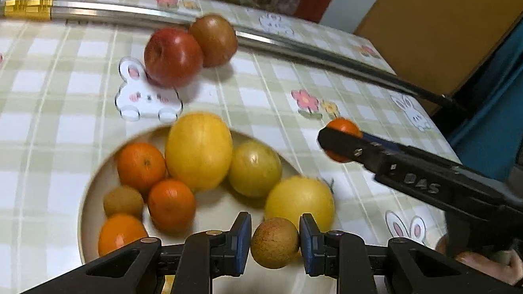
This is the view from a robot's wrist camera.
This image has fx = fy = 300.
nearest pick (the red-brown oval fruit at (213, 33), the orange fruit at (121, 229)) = the orange fruit
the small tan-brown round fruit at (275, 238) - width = 0.022 m
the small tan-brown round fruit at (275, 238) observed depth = 0.137 m
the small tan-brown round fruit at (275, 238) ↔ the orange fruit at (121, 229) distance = 0.095 m
